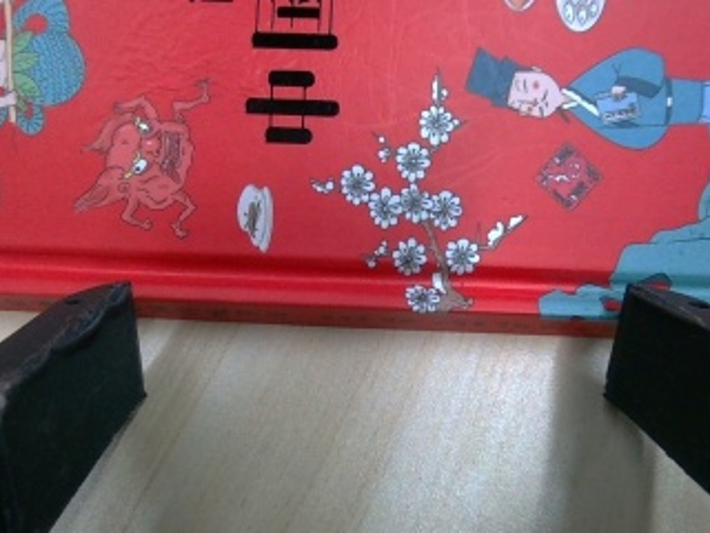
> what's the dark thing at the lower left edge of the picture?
It looks like one of the gripper's black fingers.
> How far into the scene is the spot at (327, 134), counting from the camera? Roughly is fine.
0.09 m.
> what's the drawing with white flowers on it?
It's a blossoming branch, probably plum or cherry blossom.
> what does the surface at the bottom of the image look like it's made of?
It looks like light-coloured wood or a wood-effect laminate.
